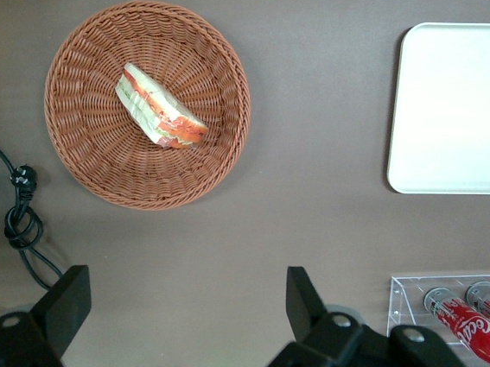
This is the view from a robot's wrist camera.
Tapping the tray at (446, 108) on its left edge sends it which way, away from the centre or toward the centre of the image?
away from the centre
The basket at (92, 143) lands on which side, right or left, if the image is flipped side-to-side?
right
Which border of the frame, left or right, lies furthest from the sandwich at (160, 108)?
right
